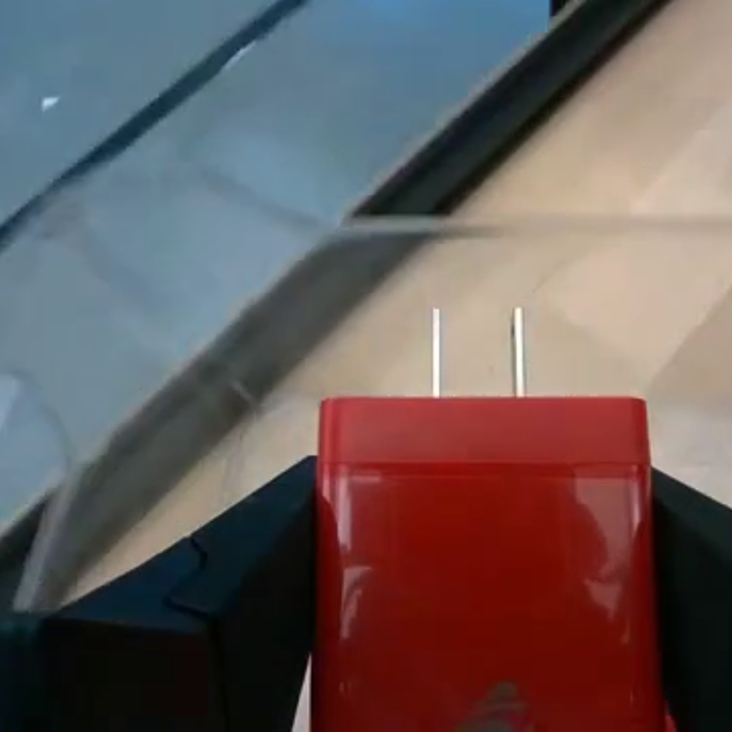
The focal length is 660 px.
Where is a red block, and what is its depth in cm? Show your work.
Pixel: (478, 533)
Edges: (316, 564), (653, 564)
Apparent size = 653 - 316 = 337 px
Actual size: about 4.3 cm
Distance = focal length * actual size / apparent size = 660 * 4.3 / 337 = 8.4 cm
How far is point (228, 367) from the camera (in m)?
0.233
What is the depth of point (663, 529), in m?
0.085
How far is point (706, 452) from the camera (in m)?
0.203
